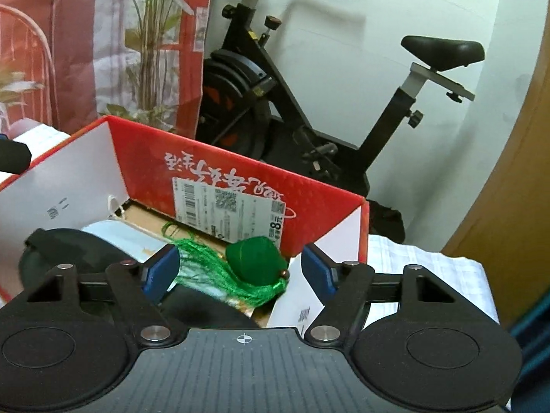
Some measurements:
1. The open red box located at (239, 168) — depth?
28.2 centimetres
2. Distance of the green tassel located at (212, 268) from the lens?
28.0 centimetres
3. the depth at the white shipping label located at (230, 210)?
31.0 centimetres
